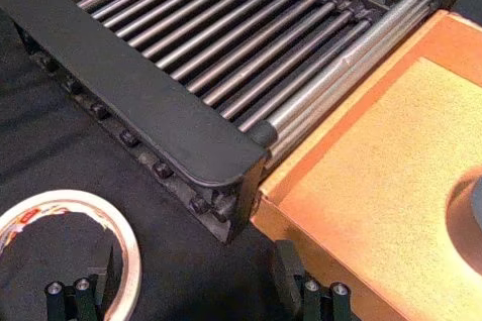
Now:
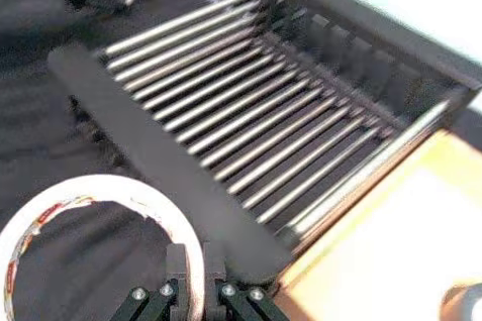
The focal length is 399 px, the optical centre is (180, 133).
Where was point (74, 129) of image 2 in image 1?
[28, 62]
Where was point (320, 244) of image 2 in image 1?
[308, 143]
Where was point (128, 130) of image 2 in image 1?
[67, 37]
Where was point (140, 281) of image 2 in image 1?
hidden
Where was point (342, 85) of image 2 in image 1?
out of view
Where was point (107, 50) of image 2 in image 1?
out of view
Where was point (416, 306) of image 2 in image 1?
[422, 204]
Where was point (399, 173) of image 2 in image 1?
[395, 60]
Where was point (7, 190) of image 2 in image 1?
out of view
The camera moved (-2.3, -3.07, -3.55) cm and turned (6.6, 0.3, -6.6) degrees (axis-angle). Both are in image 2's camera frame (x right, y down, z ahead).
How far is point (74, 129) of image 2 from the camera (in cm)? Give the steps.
Match in image 1: (28, 62)
Lens distortion: small
With the camera's turn undone = (28, 62) rotated by (-6.6, -0.3, 6.6) degrees = (34, 92)
Disparity in x = 34 − 74 = -40 px
Pixels from centre = 34 − 180 = -146 px
Depth = (focal length × move right − pixels from centre × move ahead) / disparity = (399 × (-2.3) − (-146) × (-3.55)) / (-40) = (-917.7 − 518.3) / (-40) = -1436 / (-40) = 35.9 cm
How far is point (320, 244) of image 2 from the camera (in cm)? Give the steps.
Match in image 1: (308, 143)
Lens distortion: small
With the camera's turn undone = (308, 143) rotated by (-6.6, -0.3, 6.6) degrees = (303, 204)
Disparity in y = 204 − 244 = -40 px
Pixels from centre = 204 − 133 = 71 px
Depth = (focal length × move down − pixels from centre × move ahead) / disparity = (399 × (-3.07) − 71 × (-3.55)) / (-40) = (-1224.93 − (-252.05)) / (-40) = -972.88 / (-40) = 24.3 cm
